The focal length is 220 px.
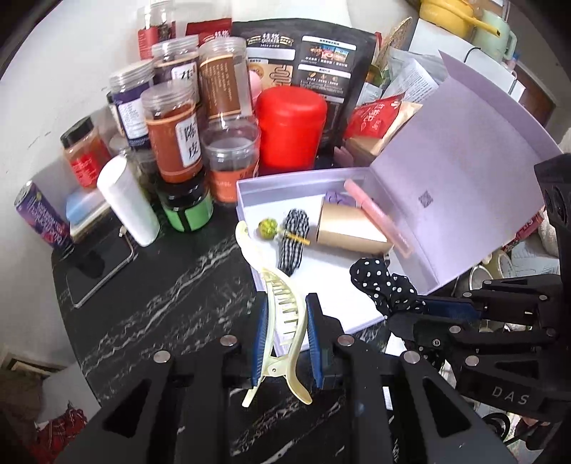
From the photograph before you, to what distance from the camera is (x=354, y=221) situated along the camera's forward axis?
0.268 metres

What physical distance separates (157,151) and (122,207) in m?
0.080

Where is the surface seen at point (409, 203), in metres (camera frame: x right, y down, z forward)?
(0.180, -0.054, 0.278)

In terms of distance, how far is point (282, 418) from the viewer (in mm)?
192

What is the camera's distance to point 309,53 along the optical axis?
0.827 feet

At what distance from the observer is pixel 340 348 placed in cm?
7.2

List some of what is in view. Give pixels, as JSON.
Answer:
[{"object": "lilac box", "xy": [246, 200]}]

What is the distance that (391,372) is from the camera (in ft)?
0.203

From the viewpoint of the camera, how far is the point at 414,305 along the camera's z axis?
12.4 centimetres

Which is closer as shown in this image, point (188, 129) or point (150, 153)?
point (188, 129)

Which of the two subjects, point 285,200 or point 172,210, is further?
point 285,200

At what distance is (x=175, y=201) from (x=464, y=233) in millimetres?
367

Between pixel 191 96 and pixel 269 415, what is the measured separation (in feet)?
1.193

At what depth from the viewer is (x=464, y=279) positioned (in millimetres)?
281

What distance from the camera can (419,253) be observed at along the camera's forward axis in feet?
0.878

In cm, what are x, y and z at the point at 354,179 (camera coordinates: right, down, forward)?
(12.0, -10.6, 35.0)

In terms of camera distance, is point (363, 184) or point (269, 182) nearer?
point (269, 182)

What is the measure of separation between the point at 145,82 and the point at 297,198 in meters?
0.282
